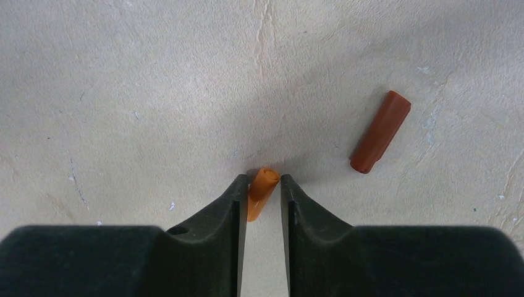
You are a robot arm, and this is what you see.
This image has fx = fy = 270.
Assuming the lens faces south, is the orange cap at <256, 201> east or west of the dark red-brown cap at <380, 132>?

East.

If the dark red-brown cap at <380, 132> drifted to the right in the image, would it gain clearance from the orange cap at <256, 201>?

Yes.

